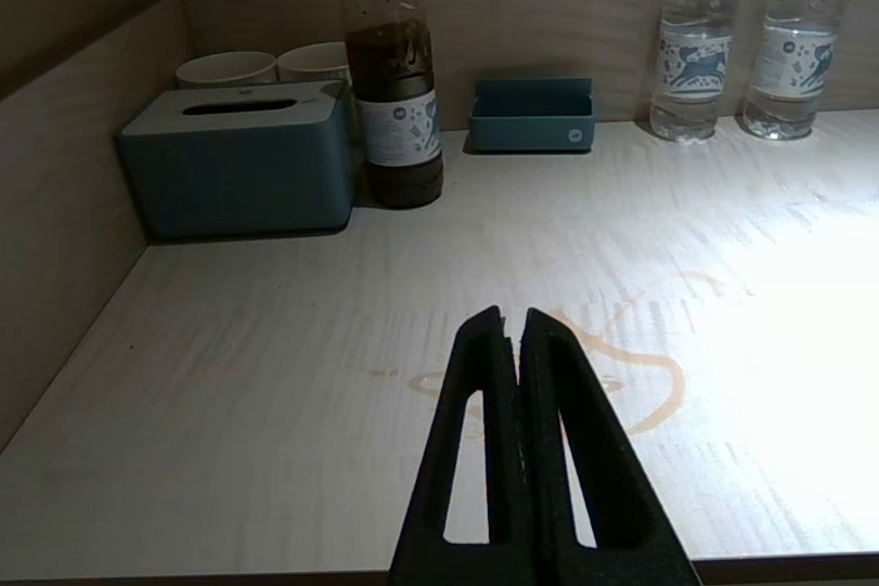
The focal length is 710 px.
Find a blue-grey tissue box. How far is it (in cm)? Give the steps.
Location: (233, 152)
Edge pixels: (125, 169), (349, 154)
Size in pixels = √((349 - 125)² + (169 - 154)²) = 225 px
True size ≈ 16.7 cm
Depth = focal length · true size / size in pixels = 710 · 16.7 / 225 = 52.7 cm
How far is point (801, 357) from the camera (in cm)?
41.1
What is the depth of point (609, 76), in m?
0.689
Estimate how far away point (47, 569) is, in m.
0.328
